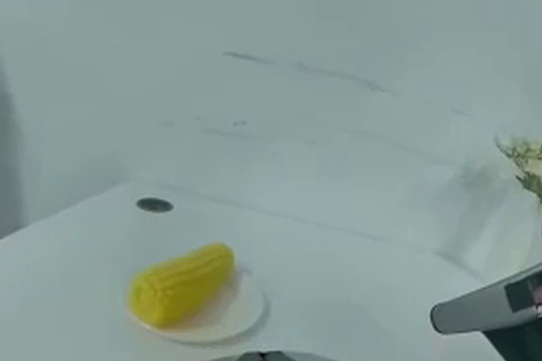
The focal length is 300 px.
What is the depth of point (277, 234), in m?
0.57
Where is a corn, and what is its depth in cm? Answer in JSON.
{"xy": [176, 290], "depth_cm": 26.4}
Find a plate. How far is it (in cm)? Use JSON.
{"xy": [238, 306], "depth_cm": 33.0}
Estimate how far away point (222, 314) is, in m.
0.31
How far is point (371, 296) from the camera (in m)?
0.42
